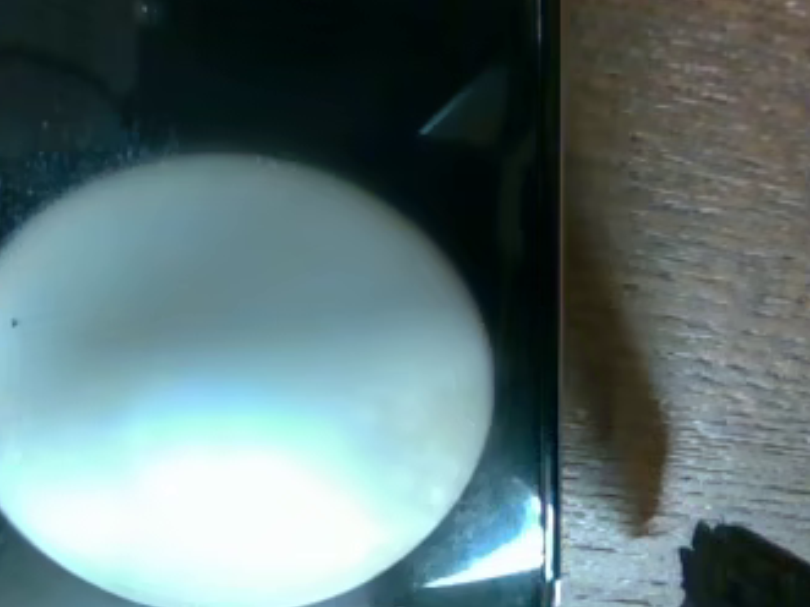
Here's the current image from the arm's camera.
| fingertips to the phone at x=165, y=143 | 1 centimetre left, 5 centimetres up, 0 centimetres forward |
